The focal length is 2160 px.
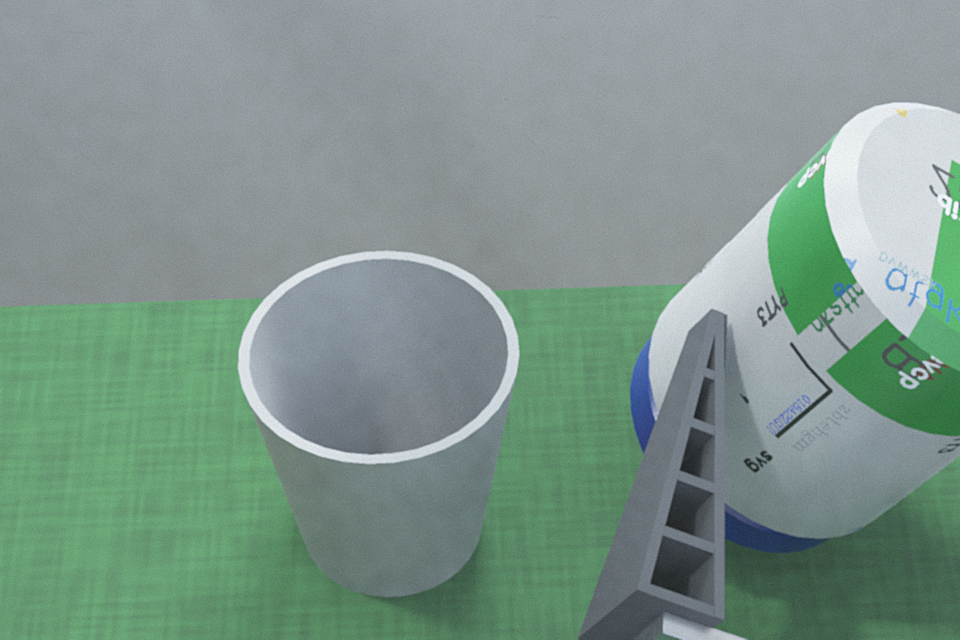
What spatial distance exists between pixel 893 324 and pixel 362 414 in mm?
196

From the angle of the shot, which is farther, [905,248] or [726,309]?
[726,309]

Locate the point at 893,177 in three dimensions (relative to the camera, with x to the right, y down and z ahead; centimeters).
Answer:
(10.8, -3.7, 56.6)

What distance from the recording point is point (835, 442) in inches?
22.92

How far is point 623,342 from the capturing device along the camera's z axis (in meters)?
0.73

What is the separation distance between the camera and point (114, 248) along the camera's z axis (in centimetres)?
108.2

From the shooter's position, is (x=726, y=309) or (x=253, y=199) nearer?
(x=726, y=309)

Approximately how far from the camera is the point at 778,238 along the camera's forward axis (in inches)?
22.73

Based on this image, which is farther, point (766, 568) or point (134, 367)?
point (134, 367)

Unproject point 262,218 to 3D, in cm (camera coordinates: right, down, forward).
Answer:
(-10.8, -5.0, 106.9)

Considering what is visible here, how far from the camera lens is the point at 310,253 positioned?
3.571 feet

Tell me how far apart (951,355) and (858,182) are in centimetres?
5.1

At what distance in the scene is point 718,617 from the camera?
0.52 metres

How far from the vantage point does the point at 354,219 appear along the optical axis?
3.515 ft

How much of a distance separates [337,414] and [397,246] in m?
0.42

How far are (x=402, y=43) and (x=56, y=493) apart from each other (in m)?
0.36

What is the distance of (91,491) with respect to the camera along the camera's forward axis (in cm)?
68.8

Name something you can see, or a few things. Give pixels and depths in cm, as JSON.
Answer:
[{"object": "cup", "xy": [383, 392], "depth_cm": 67.5}]
